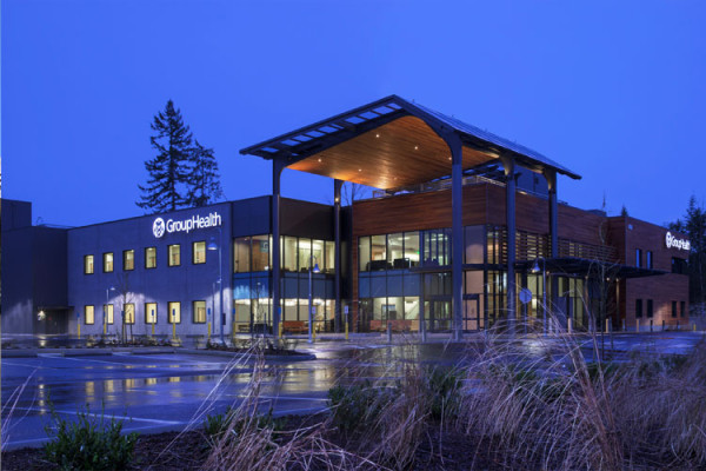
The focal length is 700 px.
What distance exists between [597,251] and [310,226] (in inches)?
852

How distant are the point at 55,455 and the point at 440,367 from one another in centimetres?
484

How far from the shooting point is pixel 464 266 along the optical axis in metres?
43.1

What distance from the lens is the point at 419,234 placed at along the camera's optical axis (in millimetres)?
46781

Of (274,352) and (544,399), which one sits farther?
(274,352)

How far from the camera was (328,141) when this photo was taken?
1705 inches

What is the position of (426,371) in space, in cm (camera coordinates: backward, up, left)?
(-733, -142, -77)

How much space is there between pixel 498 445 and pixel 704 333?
5.09 metres

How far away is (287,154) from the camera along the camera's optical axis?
45.6 meters

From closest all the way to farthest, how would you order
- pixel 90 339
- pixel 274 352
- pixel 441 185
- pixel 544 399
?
pixel 544 399 < pixel 274 352 < pixel 90 339 < pixel 441 185

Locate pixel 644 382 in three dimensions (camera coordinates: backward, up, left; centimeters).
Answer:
(-802, -167, -332)

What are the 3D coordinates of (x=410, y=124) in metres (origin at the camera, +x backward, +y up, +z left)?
(-39.94, 6.32, -3.24)

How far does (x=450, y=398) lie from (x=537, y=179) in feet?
180

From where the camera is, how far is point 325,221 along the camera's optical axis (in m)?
51.0

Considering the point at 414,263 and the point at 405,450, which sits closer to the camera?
the point at 405,450

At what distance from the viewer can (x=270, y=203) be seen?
47.1 metres

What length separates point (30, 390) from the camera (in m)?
14.4

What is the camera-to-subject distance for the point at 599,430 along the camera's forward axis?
17.3 ft

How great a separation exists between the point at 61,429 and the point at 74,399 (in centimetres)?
773

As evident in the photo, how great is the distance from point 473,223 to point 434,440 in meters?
37.5

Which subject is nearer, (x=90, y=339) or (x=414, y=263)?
(x=90, y=339)

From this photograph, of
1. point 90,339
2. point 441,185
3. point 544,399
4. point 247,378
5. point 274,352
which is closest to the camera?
point 544,399

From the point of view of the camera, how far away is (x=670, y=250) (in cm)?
6219
